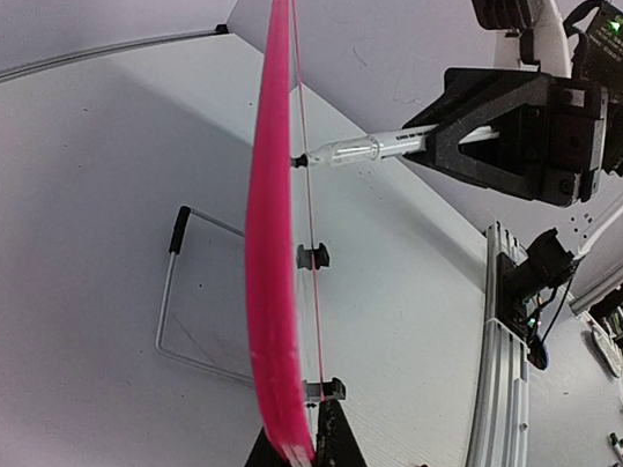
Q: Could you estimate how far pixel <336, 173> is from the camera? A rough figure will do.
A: Estimated at 62 cm.
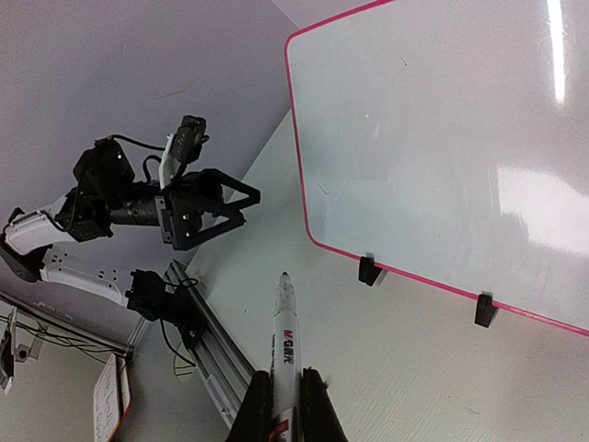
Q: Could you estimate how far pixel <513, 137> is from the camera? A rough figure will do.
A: Estimated at 21 cm.
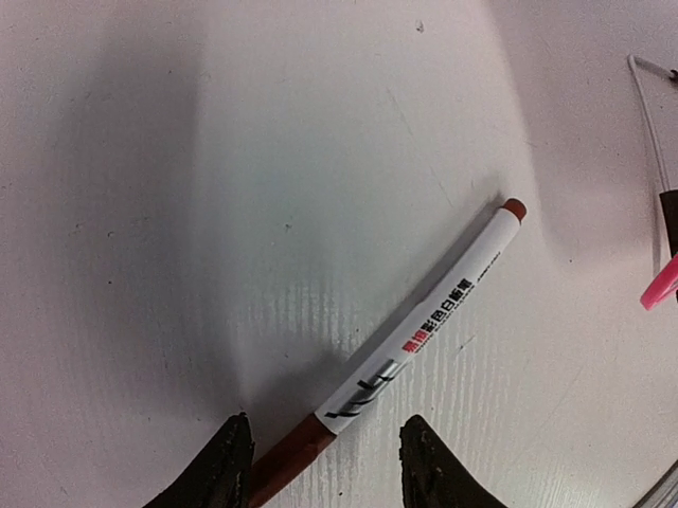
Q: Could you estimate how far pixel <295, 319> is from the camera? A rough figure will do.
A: Estimated at 10 cm.
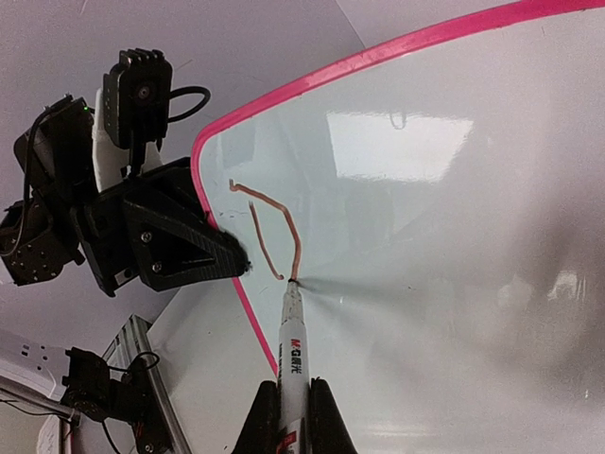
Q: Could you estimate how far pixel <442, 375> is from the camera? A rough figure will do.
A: Estimated at 11 cm.
